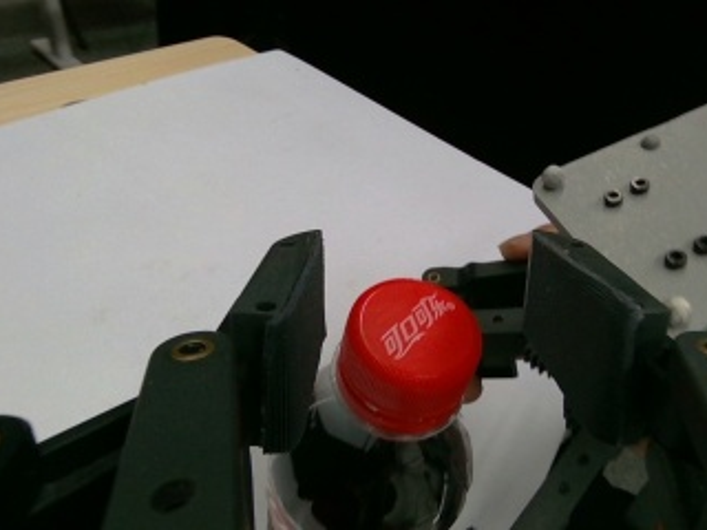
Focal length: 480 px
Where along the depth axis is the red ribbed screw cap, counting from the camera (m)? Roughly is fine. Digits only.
0.09
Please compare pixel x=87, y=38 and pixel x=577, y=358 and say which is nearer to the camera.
pixel x=577, y=358
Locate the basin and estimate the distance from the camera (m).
no basin visible
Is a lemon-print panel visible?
nope
